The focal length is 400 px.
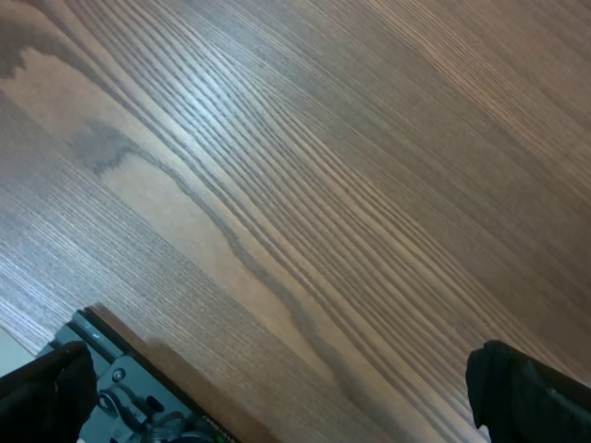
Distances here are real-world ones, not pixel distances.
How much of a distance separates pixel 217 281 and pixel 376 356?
14.8 centimetres

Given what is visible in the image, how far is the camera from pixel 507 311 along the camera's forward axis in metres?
0.346

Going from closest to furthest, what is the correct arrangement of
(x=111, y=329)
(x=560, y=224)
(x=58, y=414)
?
(x=58, y=414) → (x=111, y=329) → (x=560, y=224)

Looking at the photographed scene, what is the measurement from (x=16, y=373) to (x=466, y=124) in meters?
0.370

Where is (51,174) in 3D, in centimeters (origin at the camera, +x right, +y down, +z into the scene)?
(-20.8, -4.0, 33.4)

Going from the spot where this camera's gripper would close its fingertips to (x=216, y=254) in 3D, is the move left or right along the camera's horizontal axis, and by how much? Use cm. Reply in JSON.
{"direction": "left", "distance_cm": 6.4}

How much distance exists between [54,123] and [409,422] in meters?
0.394

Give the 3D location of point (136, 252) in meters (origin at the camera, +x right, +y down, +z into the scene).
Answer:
(-0.134, 0.026, 0.333)

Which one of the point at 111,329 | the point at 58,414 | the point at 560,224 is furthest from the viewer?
the point at 560,224

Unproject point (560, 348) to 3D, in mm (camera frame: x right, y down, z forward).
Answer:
(229, 110, 346)

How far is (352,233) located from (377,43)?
173 mm

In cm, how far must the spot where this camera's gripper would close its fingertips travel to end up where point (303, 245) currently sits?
24.7

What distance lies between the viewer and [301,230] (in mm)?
342

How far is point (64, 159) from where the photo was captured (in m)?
0.336

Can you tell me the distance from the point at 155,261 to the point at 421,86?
0.914 feet

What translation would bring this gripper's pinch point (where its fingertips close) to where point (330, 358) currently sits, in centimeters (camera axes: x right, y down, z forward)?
(3.2, 8.1, 23.9)

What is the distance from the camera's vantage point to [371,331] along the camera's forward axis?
33.8 cm

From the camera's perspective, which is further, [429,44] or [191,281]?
[429,44]

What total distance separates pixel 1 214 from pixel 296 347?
271 millimetres

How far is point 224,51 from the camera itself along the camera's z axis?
0.353 m

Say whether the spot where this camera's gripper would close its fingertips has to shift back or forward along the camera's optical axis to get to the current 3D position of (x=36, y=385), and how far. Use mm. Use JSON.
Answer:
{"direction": "back", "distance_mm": 22}

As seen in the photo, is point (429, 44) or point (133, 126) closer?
point (133, 126)

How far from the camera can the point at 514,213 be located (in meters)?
0.354

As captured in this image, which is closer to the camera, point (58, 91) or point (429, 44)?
point (58, 91)

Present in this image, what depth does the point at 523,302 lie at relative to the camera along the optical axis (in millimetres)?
348

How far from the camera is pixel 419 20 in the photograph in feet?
1.199

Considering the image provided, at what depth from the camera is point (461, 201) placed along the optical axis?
352 mm
